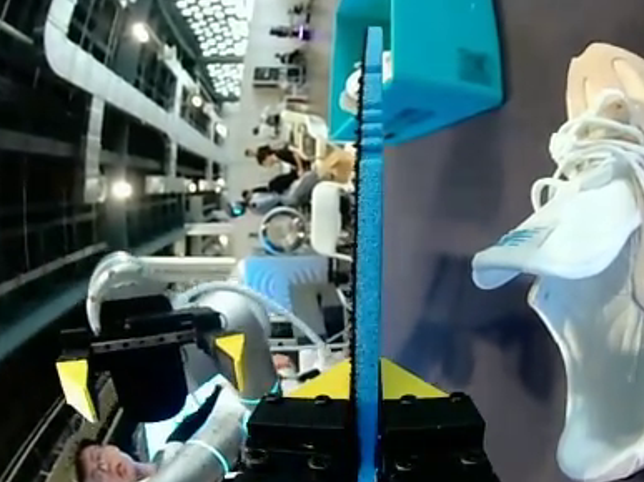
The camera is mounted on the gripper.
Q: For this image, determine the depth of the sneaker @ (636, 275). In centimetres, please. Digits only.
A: 10.2
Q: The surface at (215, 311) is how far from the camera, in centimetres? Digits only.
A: 27.2
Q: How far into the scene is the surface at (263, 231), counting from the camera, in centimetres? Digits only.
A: 336.0
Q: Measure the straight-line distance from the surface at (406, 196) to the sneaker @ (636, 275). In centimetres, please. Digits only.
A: 55.5
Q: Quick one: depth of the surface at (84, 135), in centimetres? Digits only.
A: 506.1
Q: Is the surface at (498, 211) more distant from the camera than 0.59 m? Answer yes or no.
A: No.
